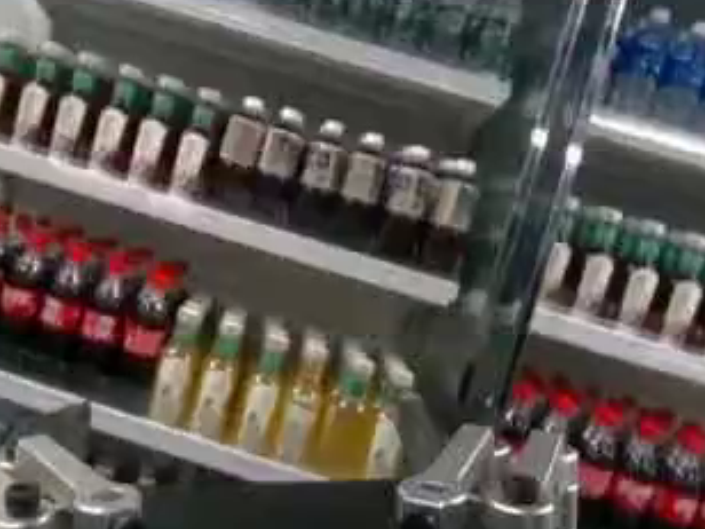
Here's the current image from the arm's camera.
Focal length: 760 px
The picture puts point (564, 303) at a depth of 1.3 m.
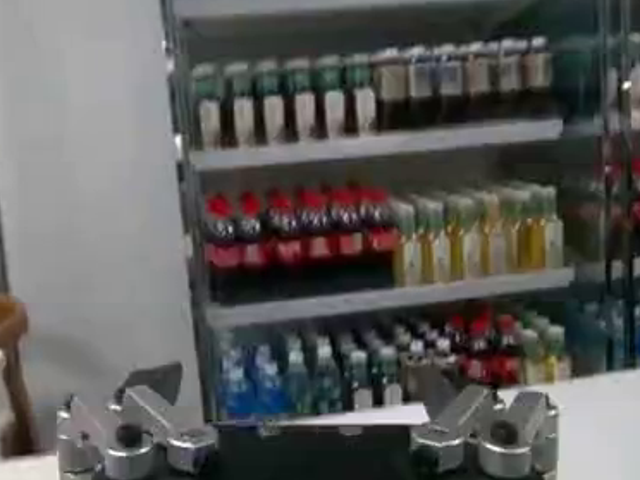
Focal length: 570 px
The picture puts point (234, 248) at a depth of 1.3 m.
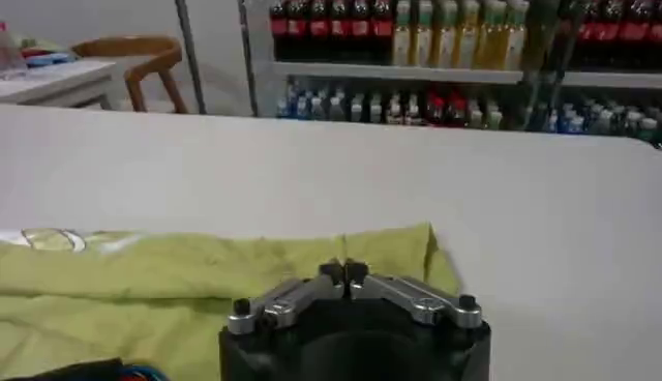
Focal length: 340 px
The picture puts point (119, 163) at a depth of 0.5 m.
